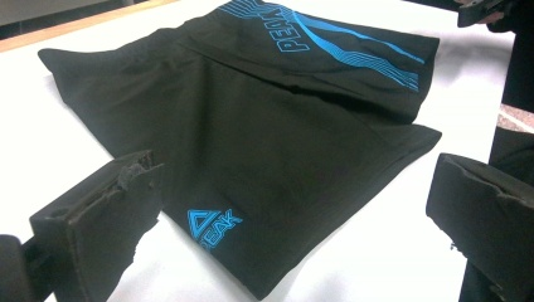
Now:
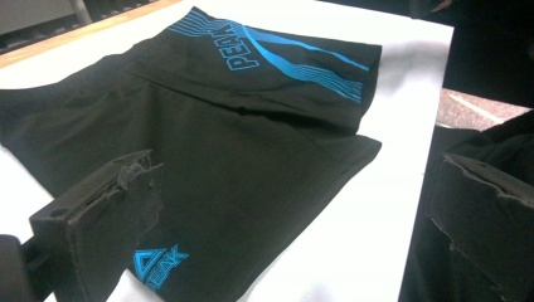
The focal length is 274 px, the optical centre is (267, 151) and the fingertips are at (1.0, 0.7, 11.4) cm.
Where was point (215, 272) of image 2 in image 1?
[269, 241]
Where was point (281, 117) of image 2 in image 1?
[335, 99]
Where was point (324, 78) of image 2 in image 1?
[379, 65]
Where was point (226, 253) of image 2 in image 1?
[278, 224]
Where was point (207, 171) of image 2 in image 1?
[258, 144]
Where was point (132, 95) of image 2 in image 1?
[185, 66]
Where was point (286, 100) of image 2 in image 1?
[340, 82]
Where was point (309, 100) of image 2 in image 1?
[364, 84]
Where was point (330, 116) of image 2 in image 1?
[387, 102]
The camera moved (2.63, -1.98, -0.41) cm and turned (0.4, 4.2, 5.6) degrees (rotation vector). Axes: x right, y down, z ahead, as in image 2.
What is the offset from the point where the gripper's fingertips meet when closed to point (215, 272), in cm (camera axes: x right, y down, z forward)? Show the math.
Match in image 1: (269, 241)
Lens distortion: small
Corrected for the turn = (269, 241) rotated by (-0.4, -4.2, -5.6) degrees = (258, 244)
Disparity in x = 258 − 215 = 43 px
Pixels from centre = 258 − 267 = -9 px
Depth = (focal length × move right − pixels from centre × move ahead) ÷ disparity = (274 × 2.63 − (-9) × (-0.41)) ÷ 43 = (720.62 − 3.69) ÷ 43 = 716.93 ÷ 43 = 16.7 cm
Right of the camera = (x − centre x) × depth ÷ focal length = (215 − 267) × 16.7 ÷ 274 = -3.2 cm
Down from the camera = (y − centre y) × depth ÷ focal length = (272 − 151) × 16.7 ÷ 274 = 7.4 cm
Offset = (right, down, depth) − fingertips = (-3.2, 7.4, 16.7) − (1.0, 0.7, 11.4) = (-4.2, 6.7, 5.3) cm
Would closing now pinch that exact spot? no
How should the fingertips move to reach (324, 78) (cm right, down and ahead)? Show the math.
Match in image 1: (379, 65)
Lens distortion: small
Corrected for the turn = (379, 65) rotated by (-0.4, -4.2, -5.6) degrees = (348, 60)
Disparity in x = 348 − 324 = 24 px
Pixels from centre = 348 − 267 = 81 px
Depth = (focal length × move right − pixels from centre × move ahead) ÷ disparity = (274 × 2.63 − 81 × (-0.41)) ÷ 24 = (720.62 − (-33.21)) ÷ 24 = 753.83 ÷ 24 = 31.4 cm
Right of the camera = (x − centre x) × depth ÷ focal length = (324 − 267) × 31.4 ÷ 274 = 6.5 cm
Down from the camera = (y − centre y) × depth ÷ focal length = (78 − 151) × 31.4 ÷ 274 = -8.4 cm
Offset = (right, down, depth) − fingertips = (6.5, -8.4, 31.4) − (1.0, 0.7, 11.4) = (5.5, -9.1, 20.0) cm
Would closing now pinch that exact spot? no
